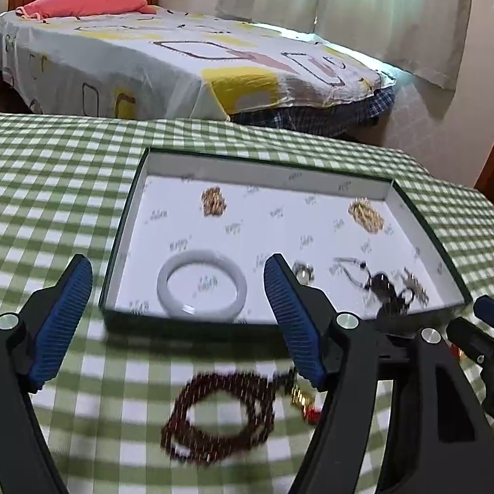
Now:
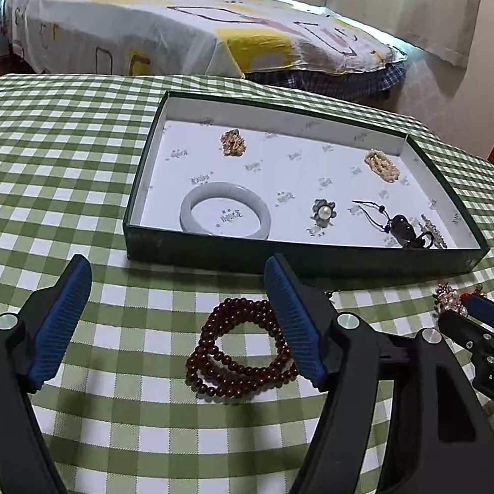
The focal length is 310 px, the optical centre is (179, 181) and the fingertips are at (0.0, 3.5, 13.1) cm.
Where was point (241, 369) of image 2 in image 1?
[212, 438]
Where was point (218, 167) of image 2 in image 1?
[197, 230]
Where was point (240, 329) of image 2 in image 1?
[213, 399]
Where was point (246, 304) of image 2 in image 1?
[218, 378]
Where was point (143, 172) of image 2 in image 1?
[121, 238]
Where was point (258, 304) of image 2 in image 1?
[230, 378]
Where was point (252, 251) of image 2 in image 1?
[225, 325]
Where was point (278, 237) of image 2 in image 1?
[253, 307]
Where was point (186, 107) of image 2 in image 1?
[167, 164]
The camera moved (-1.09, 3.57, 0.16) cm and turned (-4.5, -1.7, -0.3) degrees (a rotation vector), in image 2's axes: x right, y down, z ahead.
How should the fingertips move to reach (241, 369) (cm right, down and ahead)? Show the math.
In image 1: (212, 438)
Lens distortion: too large to triangulate
Estimated depth ≈ 13.6 cm
Right of the camera ≈ 3.2 cm
Down from the camera ≈ 9.6 cm
From the fingertips = (right, down, depth) − fingertips = (3.2, 9.6, 13.6) − (0.0, 3.5, 13.1) = (3.2, 6.1, 0.5) cm
Between the fingers? no
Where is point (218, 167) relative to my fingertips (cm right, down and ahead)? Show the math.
In image 1: (197, 230)
Lens distortion: small
Without the rotation = (197, 230) rotated by (4.5, 1.7, 0.3) degrees = (206, 205)
Shift in y = 205 − 167 = 38 px
Pixels from centre = 205 − 181 = 24 px
Depth = (focal length × move down − pixels from centre × move ahead) ÷ shift = (310 × 3.57 − 24 × 0.16) ÷ 38 = (1106.7 − 3.84) ÷ 38 = 1102.86 ÷ 38 = 29.0 cm
Right of the camera = (x − centre x) × depth ÷ focal length = (218 − 179) × 29.0 ÷ 310 = 3.6 cm
Down from the camera = (y − centre y) × depth ÷ focal length = (167 − 181) × 29.0 ÷ 310 = -1.3 cm
From the fingertips = (right, down, depth) − fingertips = (3.6, -1.3, 29.0) − (0.0, 3.5, 13.1) = (3.6, -4.8, 15.9) cm
Between the fingers? no
